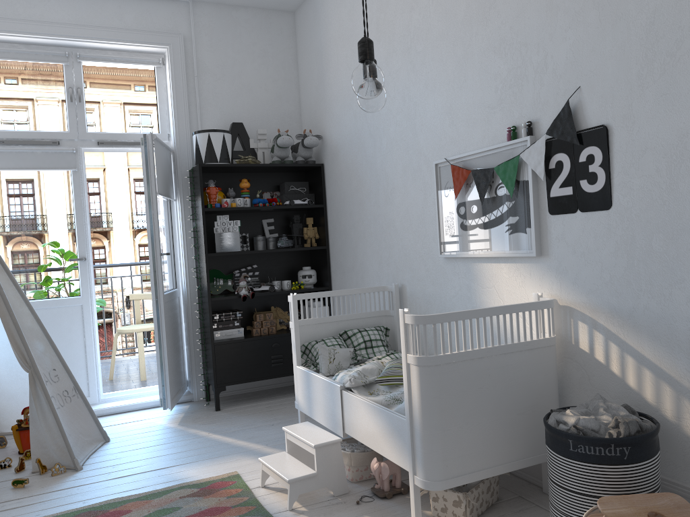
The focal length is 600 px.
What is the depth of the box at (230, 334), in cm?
426.7
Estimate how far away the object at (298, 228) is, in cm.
451.0
